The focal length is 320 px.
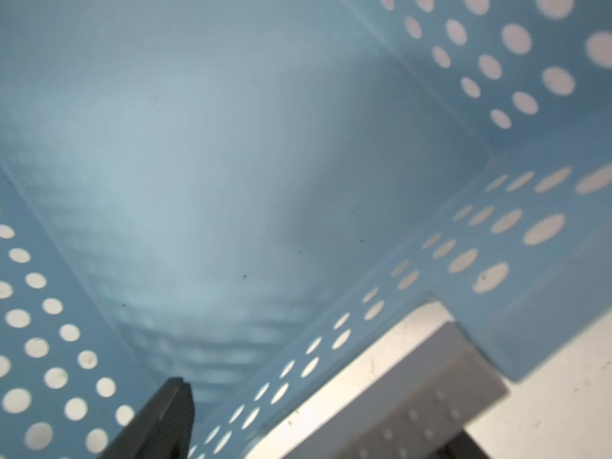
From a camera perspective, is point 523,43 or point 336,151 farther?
point 336,151

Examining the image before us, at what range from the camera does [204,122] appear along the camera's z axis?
0.152m

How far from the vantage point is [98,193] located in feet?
0.534

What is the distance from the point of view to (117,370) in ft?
0.514

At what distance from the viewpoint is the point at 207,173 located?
0.154 m

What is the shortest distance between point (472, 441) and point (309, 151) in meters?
0.111

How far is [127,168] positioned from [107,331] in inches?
3.10

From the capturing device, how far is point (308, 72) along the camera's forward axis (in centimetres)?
14.4

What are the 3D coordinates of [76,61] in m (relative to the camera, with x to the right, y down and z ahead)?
(-0.123, -0.084, 0.161)

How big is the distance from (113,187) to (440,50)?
16.0 cm

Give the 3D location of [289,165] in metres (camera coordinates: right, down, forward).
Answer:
(-0.008, -0.028, 0.149)

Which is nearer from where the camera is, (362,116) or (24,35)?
(362,116)

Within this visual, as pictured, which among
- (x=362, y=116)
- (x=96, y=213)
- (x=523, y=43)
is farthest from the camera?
(x=96, y=213)

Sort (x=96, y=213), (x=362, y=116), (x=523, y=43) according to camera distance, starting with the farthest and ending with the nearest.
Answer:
(x=96, y=213) > (x=362, y=116) > (x=523, y=43)

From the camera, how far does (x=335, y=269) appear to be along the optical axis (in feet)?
0.492

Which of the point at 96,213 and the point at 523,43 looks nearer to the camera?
the point at 523,43

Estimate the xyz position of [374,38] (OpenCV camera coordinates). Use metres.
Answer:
(0.030, -0.079, 0.139)

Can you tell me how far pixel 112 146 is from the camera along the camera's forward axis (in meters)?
0.159

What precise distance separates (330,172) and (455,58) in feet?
0.203

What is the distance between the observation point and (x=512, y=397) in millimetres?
143

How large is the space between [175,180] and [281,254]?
2.49 inches

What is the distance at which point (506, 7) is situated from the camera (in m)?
0.083

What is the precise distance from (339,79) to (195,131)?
0.238 ft
